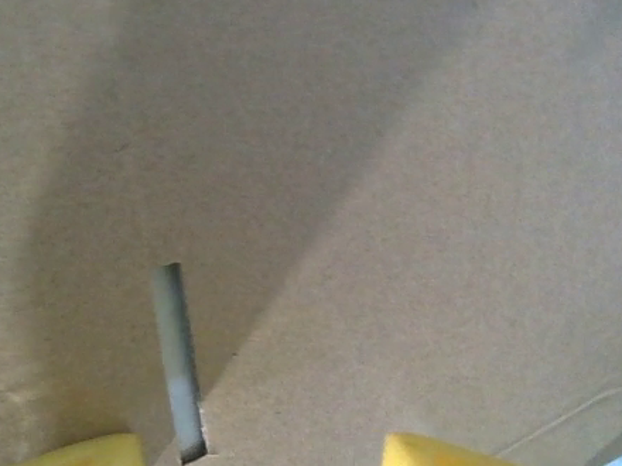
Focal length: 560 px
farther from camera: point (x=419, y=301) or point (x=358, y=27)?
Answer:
The more distant is point (x=419, y=301).
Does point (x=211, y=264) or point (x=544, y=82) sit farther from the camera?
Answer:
That's point (x=544, y=82).
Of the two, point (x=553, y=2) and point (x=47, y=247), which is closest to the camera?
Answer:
I'd say point (x=47, y=247).
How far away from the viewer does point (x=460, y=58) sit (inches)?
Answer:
Somewhere near 4.2 inches.
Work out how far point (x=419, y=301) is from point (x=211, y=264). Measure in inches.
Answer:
Straight line: 2.1 inches.
